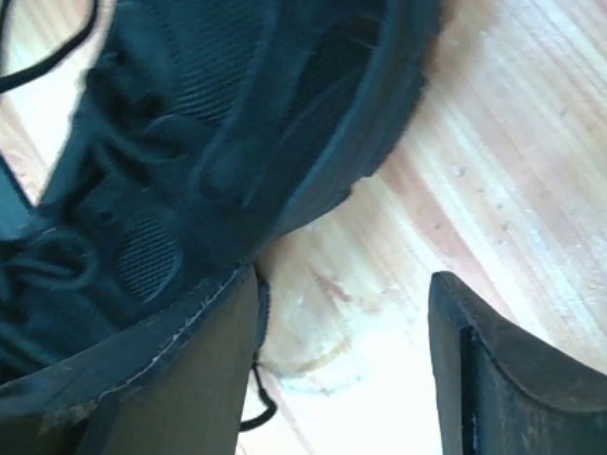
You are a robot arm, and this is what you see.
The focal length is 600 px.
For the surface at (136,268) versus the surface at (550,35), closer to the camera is the surface at (550,35).
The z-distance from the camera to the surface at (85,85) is 17.6 cm.
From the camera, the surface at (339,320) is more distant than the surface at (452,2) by 8.2 cm.
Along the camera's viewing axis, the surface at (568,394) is 6.6 cm out.
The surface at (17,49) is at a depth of 36.0 cm.
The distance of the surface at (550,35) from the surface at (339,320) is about 14.5 cm.
